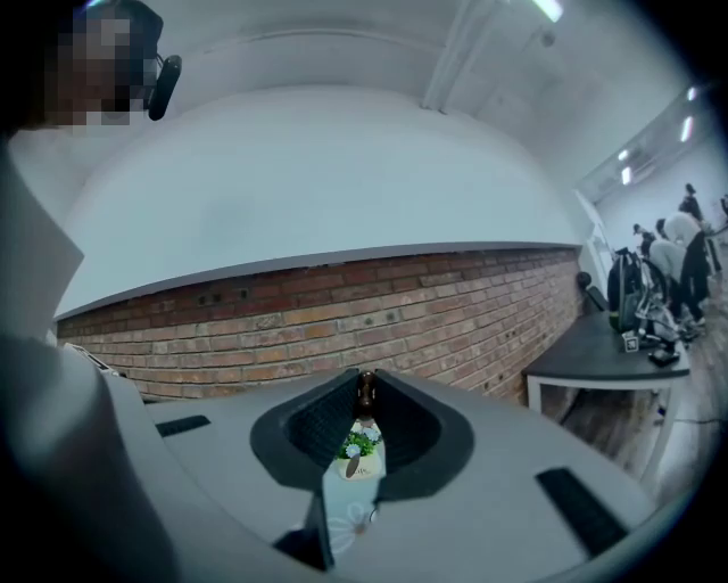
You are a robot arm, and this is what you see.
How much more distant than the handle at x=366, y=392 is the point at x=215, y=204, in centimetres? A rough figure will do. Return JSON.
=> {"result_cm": 39}
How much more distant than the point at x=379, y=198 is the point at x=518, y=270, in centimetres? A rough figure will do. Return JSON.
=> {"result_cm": 23}
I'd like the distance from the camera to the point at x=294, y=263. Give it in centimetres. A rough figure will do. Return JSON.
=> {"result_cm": 54}
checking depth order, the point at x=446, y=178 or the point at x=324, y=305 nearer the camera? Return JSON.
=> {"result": "point at x=324, y=305"}
